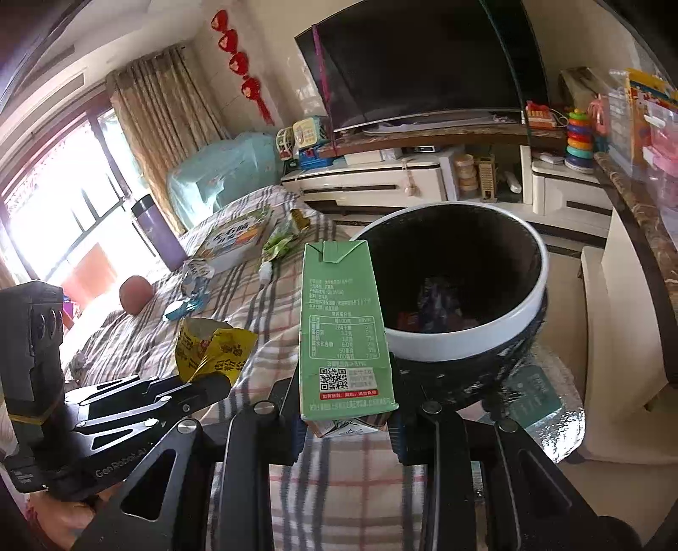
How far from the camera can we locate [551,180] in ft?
2.197

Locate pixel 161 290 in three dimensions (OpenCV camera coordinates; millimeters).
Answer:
(-392, -2, 459)

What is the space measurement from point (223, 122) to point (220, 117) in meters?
0.076

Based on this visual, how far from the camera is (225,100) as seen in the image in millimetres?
1847

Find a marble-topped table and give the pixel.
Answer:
(636, 212)

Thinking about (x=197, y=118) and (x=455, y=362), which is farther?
(x=197, y=118)

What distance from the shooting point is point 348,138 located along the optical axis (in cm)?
130.5

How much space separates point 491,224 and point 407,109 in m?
1.144

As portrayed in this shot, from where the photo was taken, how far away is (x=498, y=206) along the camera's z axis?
3.044 ft

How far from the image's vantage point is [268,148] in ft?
5.225

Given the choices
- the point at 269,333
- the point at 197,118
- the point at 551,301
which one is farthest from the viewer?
the point at 197,118

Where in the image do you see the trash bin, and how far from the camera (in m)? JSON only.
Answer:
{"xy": [462, 339], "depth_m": 0.149}

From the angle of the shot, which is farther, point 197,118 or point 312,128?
point 197,118

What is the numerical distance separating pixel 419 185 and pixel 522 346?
43.31 inches

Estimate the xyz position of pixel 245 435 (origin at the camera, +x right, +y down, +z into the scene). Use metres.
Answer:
(-0.029, 0.042, 0.064)

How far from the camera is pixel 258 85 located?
1.419 meters

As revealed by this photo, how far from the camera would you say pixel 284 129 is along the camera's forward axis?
152.0cm

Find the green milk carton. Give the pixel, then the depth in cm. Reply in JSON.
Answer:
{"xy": [345, 322], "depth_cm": 9.9}

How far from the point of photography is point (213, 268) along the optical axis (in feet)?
1.287

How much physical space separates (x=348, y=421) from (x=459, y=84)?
1270 mm
